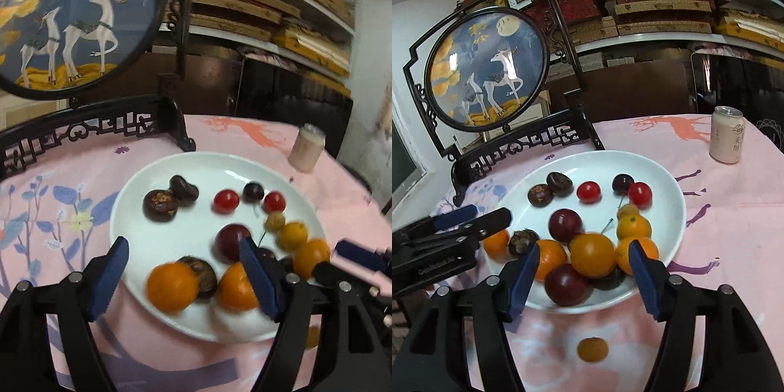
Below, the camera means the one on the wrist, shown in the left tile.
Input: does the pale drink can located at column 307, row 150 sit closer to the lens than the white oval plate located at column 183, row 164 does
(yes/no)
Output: no
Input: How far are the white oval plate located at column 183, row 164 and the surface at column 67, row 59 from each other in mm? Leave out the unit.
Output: 240
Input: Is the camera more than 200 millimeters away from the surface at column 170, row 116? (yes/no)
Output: yes
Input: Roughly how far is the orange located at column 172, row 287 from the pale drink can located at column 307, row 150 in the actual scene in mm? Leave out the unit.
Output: 364
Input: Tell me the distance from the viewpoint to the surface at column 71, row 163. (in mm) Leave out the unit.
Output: 278
